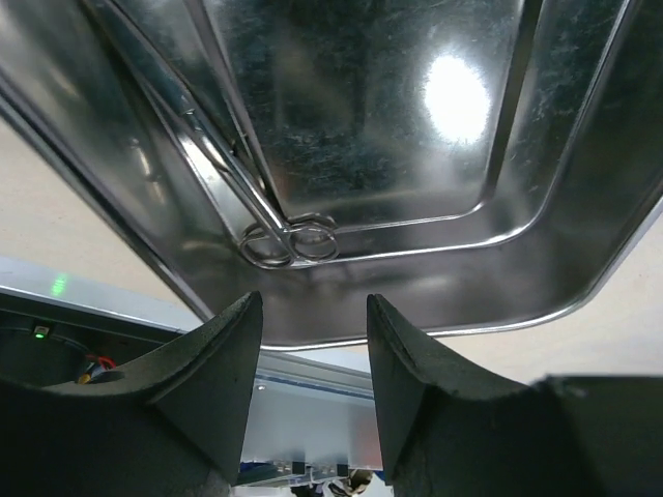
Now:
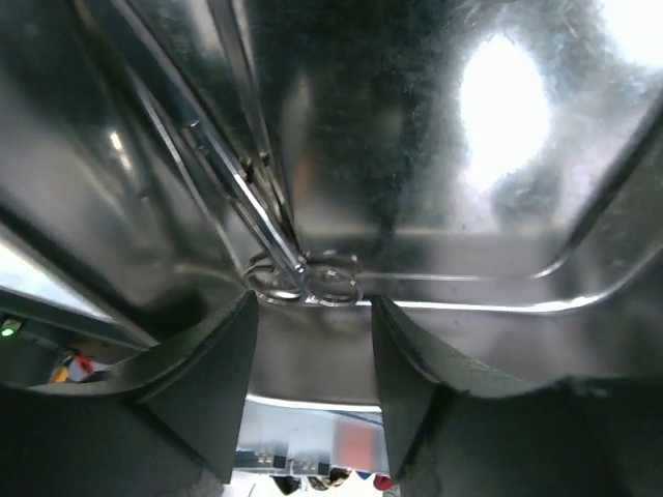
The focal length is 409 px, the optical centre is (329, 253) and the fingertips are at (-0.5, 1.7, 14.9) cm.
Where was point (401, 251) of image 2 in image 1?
[367, 206]
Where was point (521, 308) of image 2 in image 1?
[471, 244]
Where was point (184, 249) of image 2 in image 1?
[189, 226]
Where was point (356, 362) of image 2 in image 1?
[345, 312]
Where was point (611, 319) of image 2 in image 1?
[540, 238]
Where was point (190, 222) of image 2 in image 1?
[193, 200]
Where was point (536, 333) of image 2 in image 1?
[486, 262]
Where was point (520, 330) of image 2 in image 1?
[473, 261]
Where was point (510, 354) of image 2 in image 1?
[469, 285]
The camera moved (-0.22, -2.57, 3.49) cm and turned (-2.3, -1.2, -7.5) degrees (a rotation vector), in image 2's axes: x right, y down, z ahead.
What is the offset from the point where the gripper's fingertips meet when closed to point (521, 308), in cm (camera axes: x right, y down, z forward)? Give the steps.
In image 1: (471, 244)
Lens distortion: small
Corrected for the turn = (471, 244) rotated by (2.3, 1.2, 7.5) degrees = (482, 247)
Disparity in y = 247 - 308 = -61 px
Pixels from centre = 247 - 253 = -6 px
Depth = (focal length * move down - pixels from centre * move ahead) / disparity = (409 * (-2.57) - (-6) * 3.49) / (-61) = (-1051.13 - (-20.94)) / (-61) = -1030.19 / (-61) = 16.9 cm
Right of the camera = (x - centre x) * depth / focal length = (521 - 329) * 16.9 / 409 = 7.9 cm
Down from the camera = (y - centre y) * depth / focal length = (308 - 253) * 16.9 / 409 = 2.3 cm
Offset = (right, down, depth) - fingertips = (7.9, 2.3, 16.9) - (-0.5, 1.7, 14.9) = (8.4, 0.6, 2.0) cm
Would closing now pinch that exact spot? no
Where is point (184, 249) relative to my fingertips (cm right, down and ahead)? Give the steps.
In image 1: (189, 226)
Lens distortion: small
Corrected for the turn = (189, 226) rotated by (2.3, 1.2, 7.5) degrees = (204, 192)
Disparity in y = 192 - 249 = -57 px
Pixels from centre = 192 - 253 = -61 px
Depth = (focal length * move down - pixels from centre * move ahead) / disparity = (409 * (-2.57) - (-61) * 3.49) / (-57) = (-1051.13 - (-212.89)) / (-57) = -838.24 / (-57) = 14.7 cm
Right of the camera = (x - centre x) * depth / focal length = (184 - 329) * 14.7 / 409 = -5.2 cm
Down from the camera = (y - centre y) * depth / focal length = (249 - 253) * 14.7 / 409 = -0.1 cm
Offset = (right, down, depth) - fingertips = (-5.2, -0.1, 14.7) - (-0.5, 1.7, 14.9) = (-4.7, -1.8, -0.2) cm
Would closing now pinch that exact spot? maybe
